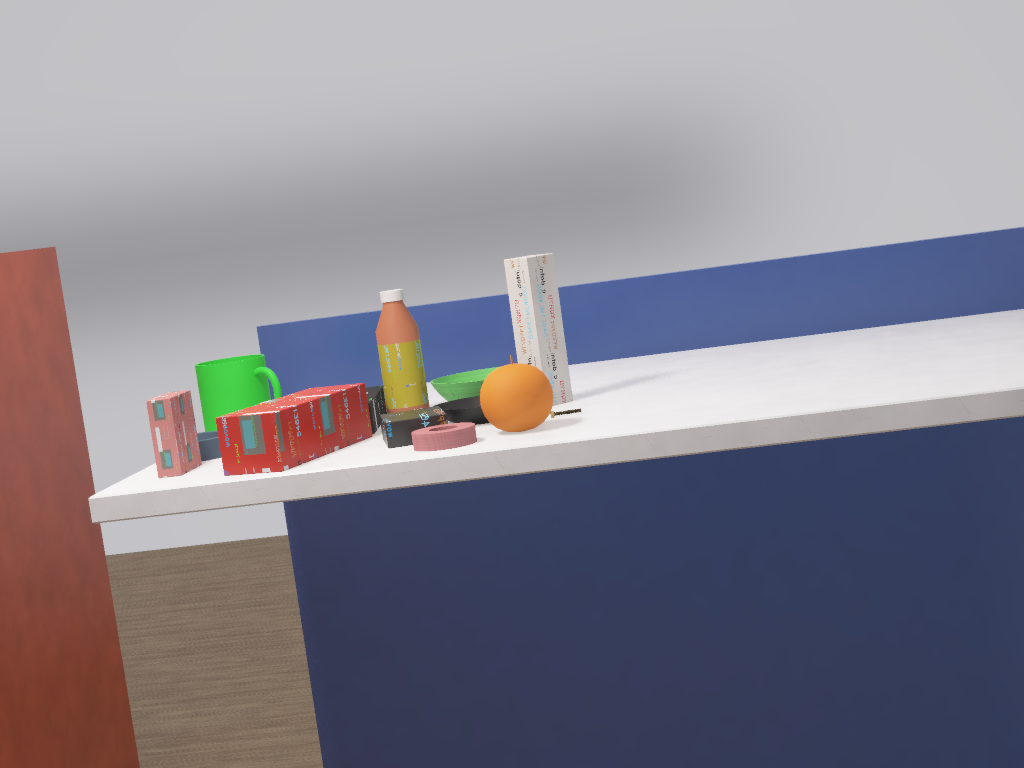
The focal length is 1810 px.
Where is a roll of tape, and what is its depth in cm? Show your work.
Location: (444, 437)
Edges: (413, 441), (475, 432)
Size in the image = sqrt((475 - 413)^2 + (441 - 432)^2) = 63 px
Real size ≈ 6.7 cm
Depth = focal length * real size / size in the image = 1810 * 6.7 / 63 = 192.5 cm
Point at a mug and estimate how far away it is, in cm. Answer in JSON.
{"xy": [233, 386], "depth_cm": 229.6}
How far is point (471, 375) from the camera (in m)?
2.358
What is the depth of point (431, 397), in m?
2.498
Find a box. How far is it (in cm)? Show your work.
Location: (409, 423)
Edges: (382, 431), (447, 422)
Size in the image = sqrt((447 - 382)^2 + (431 - 422)^2) = 66 px
Real size ≈ 7.3 cm
Depth = focal length * real size / size in the image = 1810 * 7.3 / 66 = 200.2 cm
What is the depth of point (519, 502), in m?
2.721
